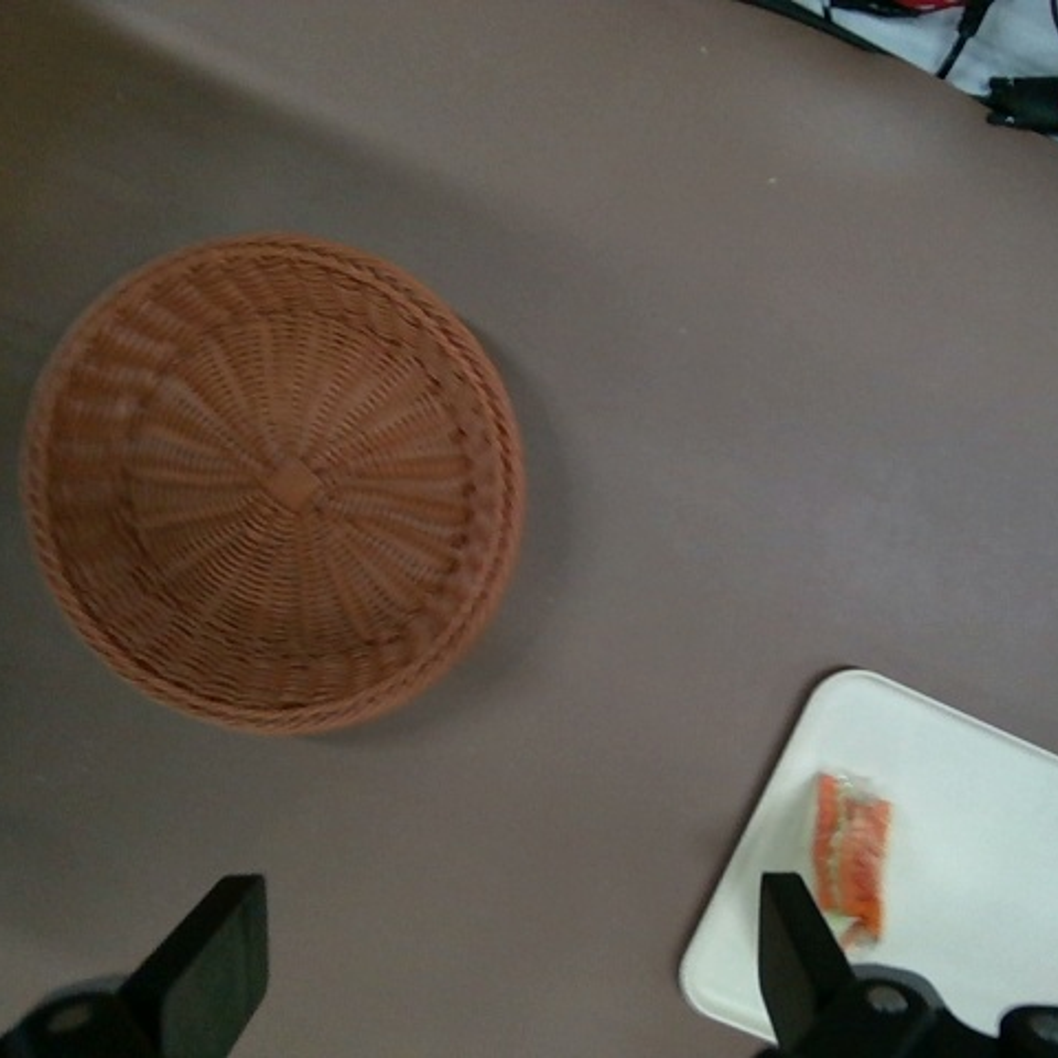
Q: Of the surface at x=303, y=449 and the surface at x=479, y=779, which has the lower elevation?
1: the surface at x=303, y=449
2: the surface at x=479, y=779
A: 2: the surface at x=479, y=779
